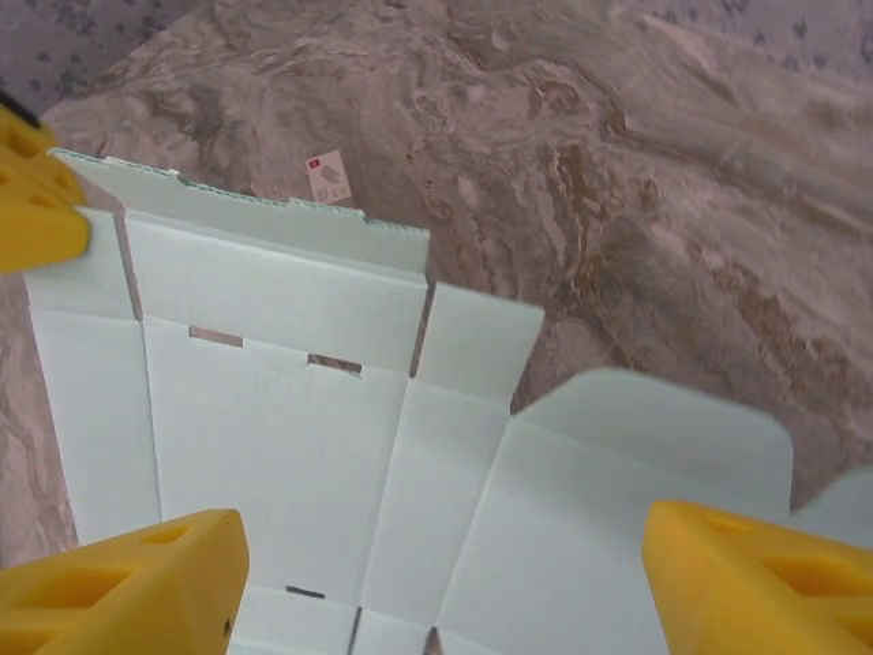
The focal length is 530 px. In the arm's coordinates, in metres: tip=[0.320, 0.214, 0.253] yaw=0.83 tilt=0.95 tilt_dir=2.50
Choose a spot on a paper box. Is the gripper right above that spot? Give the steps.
Paper box: pixel (396, 497)
Where the gripper would land: (495, 581)
Error right in the image ≈ -0.039 m
Error up in the image ≈ 0.032 m
Image right, in the arm's axes = (cos(yaw), sin(yaw)) = (cos(0.83), sin(0.83)) = (0.675, 0.738)
Image up, in the arm's axes = (-sin(yaw), cos(yaw)) = (-0.738, 0.675)
Move = error right × image right + error up × image up = -0.039 × (0.675, 0.738) + 0.032 × (-0.738, 0.675) = (-0.050, -0.007) m
Goal = tip + move = (0.320, 0.214) + (-0.050, -0.007) = (0.270, 0.207) m
Length of the move = √((-0.050)² + (-0.007)²) = 0.050 m
Lined up (within 0.02 m)? 0.050 ≥ 0.02, so no
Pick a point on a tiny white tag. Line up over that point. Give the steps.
Tiny white tag: pixel (325, 169)
Where the gripper would land: (495, 581)
Error right in the image ≈ -0.125 m
Error up in the image ≈ 0.316 m
Image right, in the arm's axes = (cos(yaw), sin(yaw)) = (cos(0.83), sin(0.83)) = (0.675, 0.738)
Image up, in the arm's axes = (-sin(yaw), cos(yaw)) = (-0.738, 0.675)
Move = error right × image right + error up × image up = -0.125 × (0.675, 0.738) + 0.316 × (-0.738, 0.675) = (-0.318, 0.121) m
Goal = tip + move = (0.320, 0.214) + (-0.318, 0.121) = (0.002, 0.335) m
Length of the move = √((-0.318)² + 0.121²) = 0.340 m
Already lined up (within 0.02 m)? 0.340 ≥ 0.02, so no
